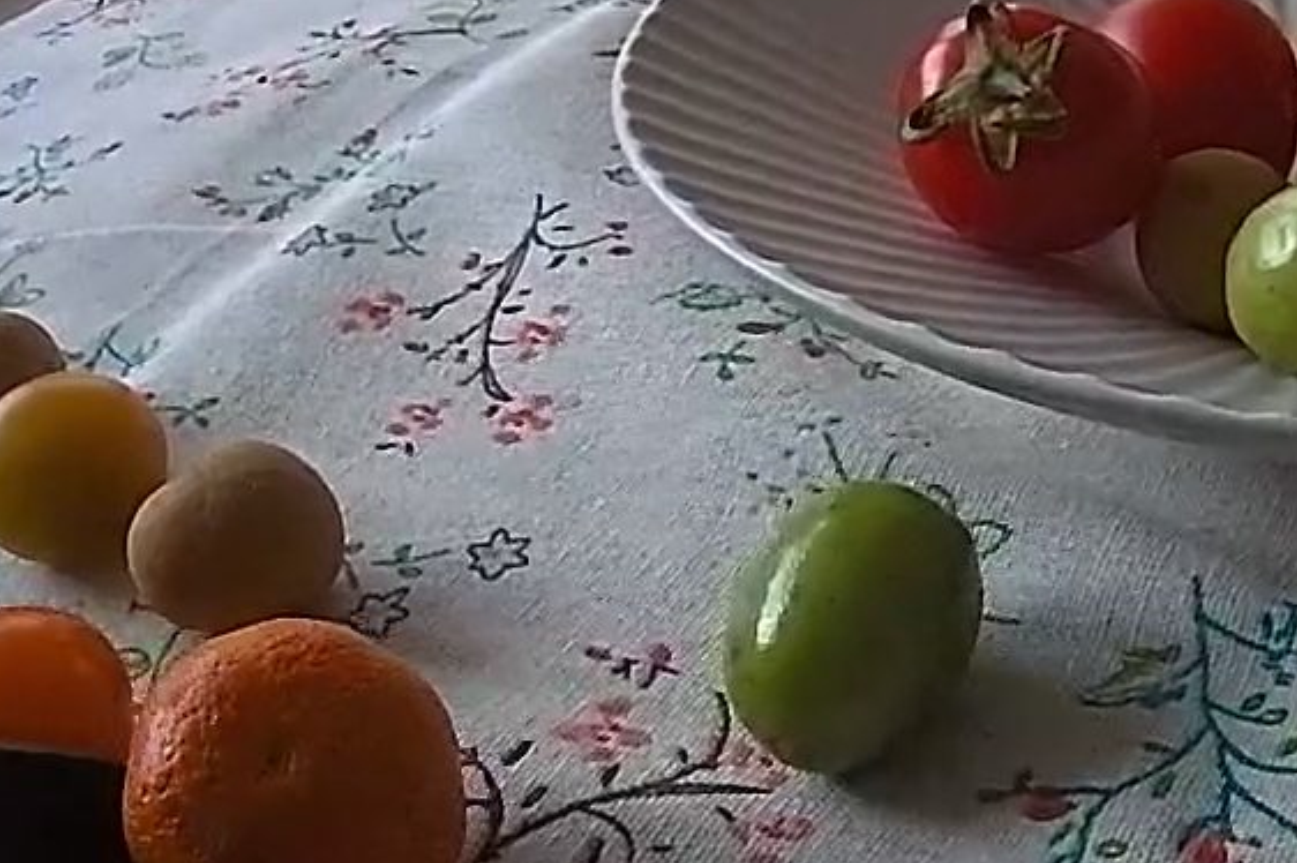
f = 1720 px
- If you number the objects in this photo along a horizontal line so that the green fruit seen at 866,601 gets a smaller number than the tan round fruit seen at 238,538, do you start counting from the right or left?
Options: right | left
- right
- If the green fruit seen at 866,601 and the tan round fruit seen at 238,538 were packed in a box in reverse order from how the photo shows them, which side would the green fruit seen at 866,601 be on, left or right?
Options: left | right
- left
